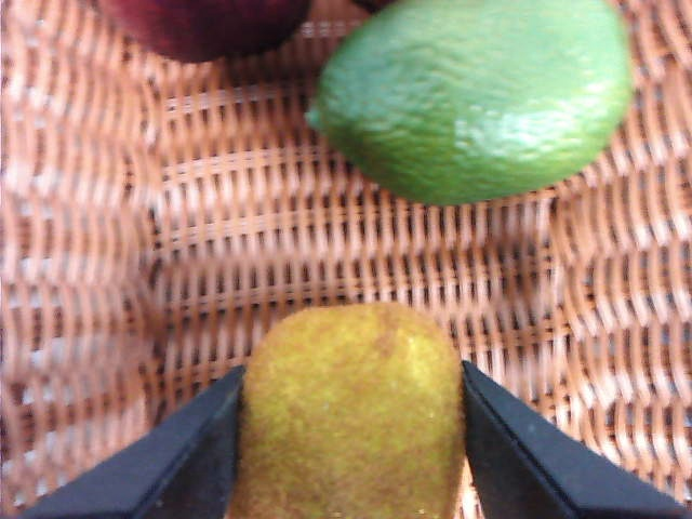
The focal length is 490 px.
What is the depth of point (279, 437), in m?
0.097
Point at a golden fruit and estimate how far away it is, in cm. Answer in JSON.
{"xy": [351, 415], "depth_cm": 9.5}
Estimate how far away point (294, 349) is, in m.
0.104
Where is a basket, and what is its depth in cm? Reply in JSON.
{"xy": [130, 271], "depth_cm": 14.5}
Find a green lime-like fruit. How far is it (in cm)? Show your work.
Location: (476, 98)
Edge pixels: (313, 102), (630, 102)
Size in the image = 630 - 313 = 317 px
True size ≈ 8.1 cm
Depth = focal length × true size / size in the image = 490 × 8.1 / 317 = 12.5 cm
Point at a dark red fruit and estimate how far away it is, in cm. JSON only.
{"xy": [204, 21], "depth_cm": 12.7}
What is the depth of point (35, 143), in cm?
12.1
